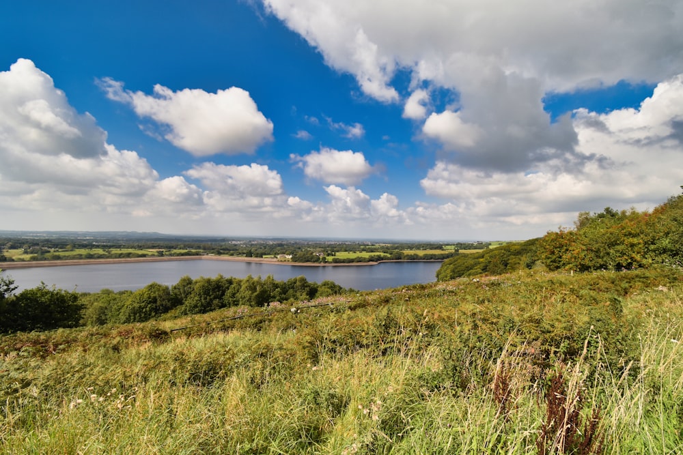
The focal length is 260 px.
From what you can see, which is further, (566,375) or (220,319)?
(220,319)

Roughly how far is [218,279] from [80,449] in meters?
39.5

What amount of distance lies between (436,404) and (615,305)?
13.8 feet

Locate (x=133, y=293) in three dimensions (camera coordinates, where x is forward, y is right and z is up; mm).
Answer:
(35000, -27478, -8753)

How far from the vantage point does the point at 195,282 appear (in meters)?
37.7

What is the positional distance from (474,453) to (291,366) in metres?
2.71

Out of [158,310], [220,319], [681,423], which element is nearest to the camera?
[681,423]

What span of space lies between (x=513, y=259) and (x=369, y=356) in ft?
201

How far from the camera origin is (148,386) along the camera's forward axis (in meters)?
3.08

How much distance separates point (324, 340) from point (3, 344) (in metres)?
10.4

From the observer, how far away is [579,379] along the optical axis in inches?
85.4

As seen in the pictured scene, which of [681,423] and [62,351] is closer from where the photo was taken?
[681,423]

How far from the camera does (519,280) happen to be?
13797mm

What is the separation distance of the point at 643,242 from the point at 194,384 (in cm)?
2501

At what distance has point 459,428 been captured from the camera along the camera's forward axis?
1.87 metres

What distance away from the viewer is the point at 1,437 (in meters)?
2.29

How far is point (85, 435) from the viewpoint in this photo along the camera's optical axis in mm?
2234

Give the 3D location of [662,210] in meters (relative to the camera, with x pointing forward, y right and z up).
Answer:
(35.34, 42.88, 2.28)

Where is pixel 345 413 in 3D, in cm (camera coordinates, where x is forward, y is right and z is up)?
(249, 4, -175)

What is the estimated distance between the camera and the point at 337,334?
431 cm

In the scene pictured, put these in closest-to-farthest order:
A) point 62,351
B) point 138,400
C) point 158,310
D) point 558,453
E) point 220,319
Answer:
point 558,453 → point 138,400 → point 62,351 → point 220,319 → point 158,310

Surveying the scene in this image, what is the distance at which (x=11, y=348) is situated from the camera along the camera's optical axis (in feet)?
23.7

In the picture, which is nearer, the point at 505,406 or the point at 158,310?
the point at 505,406
